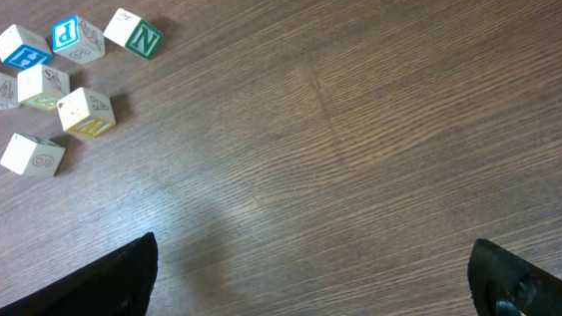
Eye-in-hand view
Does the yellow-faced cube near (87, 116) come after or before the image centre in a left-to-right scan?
before
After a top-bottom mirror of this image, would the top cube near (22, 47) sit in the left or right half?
left
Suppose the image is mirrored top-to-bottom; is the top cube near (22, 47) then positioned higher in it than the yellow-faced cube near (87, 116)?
no
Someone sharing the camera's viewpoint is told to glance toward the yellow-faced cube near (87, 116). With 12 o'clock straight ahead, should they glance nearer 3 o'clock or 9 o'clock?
9 o'clock
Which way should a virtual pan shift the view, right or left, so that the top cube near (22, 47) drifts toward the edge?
right
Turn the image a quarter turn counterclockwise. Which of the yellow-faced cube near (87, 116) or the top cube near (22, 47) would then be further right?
the yellow-faced cube
